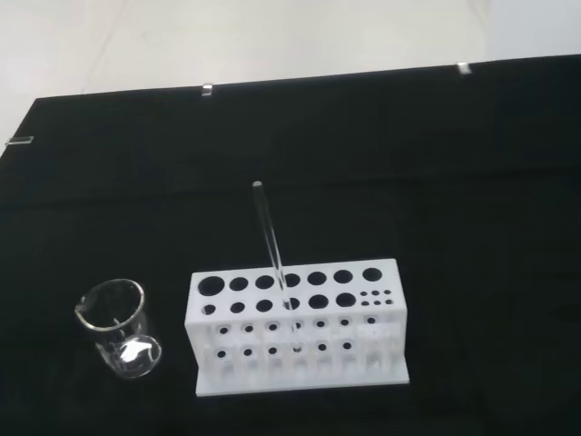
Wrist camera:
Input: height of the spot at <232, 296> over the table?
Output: 88 millimeters
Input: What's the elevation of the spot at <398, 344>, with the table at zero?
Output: 36 millimeters
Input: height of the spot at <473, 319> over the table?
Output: 0 millimeters
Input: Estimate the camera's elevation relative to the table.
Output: 542 millimeters
